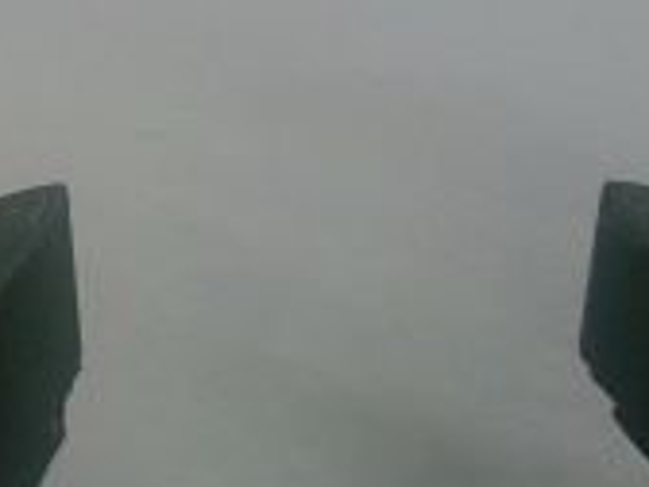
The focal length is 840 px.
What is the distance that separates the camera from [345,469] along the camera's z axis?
133 mm

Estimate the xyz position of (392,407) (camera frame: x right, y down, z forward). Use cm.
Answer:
(1.1, 2.7, 13.8)

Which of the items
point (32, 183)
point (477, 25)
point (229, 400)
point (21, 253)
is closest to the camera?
point (21, 253)

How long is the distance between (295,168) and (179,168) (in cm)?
2.3

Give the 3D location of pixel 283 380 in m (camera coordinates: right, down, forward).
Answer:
(-0.007, 0.023, 0.140)

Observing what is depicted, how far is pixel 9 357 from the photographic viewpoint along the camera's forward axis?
0.08 m

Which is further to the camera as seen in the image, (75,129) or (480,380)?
(75,129)

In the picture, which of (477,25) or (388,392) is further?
(477,25)

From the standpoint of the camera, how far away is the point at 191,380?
140mm

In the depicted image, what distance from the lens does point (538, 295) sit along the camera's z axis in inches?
5.86

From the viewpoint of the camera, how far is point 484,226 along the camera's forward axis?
156 millimetres

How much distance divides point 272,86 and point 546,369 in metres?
0.08

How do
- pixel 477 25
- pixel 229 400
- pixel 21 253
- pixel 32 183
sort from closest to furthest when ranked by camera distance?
pixel 21 253 < pixel 229 400 < pixel 32 183 < pixel 477 25

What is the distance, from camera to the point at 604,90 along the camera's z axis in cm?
17.3

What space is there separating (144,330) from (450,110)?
7.5cm

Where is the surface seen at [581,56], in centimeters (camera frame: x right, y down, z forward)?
(5.3, -3.9, 17.8)

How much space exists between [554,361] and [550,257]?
0.02m

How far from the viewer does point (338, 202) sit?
15.9 cm

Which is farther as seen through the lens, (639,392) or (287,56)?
(287,56)

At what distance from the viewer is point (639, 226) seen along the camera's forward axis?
3.65 inches

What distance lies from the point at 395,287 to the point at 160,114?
0.202 ft

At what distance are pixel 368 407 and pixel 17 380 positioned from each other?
0.07 meters

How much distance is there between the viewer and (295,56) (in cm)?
17.9
